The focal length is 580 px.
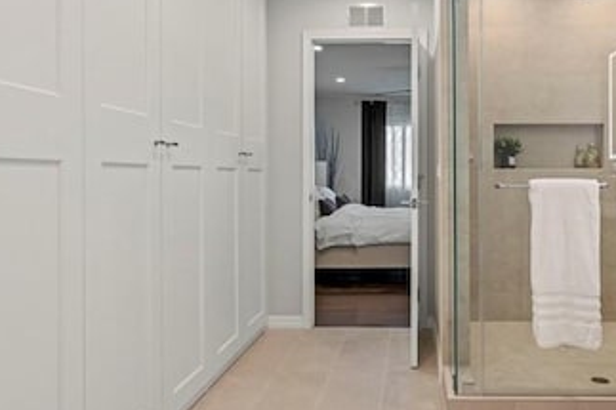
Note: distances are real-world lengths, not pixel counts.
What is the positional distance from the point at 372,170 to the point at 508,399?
6474 mm

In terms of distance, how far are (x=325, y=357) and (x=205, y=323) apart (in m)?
0.90

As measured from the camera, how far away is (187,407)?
280 centimetres

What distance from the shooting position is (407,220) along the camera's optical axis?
5270 millimetres

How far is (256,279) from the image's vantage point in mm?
3999

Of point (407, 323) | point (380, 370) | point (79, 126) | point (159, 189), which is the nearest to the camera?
point (79, 126)

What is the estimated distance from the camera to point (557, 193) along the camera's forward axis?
8.36ft

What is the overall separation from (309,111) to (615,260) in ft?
7.96

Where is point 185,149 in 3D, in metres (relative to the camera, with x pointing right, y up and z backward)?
(-0.53, 0.25, -2.73)

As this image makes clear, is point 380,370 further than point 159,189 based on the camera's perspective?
Yes

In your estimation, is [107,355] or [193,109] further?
[193,109]

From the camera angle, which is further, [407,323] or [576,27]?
[407,323]

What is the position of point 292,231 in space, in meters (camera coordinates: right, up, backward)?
(-0.08, -0.19, -4.30)

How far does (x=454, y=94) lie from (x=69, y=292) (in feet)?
5.80

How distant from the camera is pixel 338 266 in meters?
5.19

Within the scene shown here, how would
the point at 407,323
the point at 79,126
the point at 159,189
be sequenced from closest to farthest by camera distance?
1. the point at 79,126
2. the point at 159,189
3. the point at 407,323

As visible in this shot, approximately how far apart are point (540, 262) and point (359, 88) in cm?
615

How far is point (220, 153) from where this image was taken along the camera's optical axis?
3198 millimetres

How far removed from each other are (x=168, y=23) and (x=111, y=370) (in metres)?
1.39

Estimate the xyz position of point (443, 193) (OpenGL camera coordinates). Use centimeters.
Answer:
(72, 6, -294)

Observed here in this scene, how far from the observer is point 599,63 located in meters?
2.50

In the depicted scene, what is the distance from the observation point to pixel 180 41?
2660 mm

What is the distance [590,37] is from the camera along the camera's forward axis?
98.2 inches
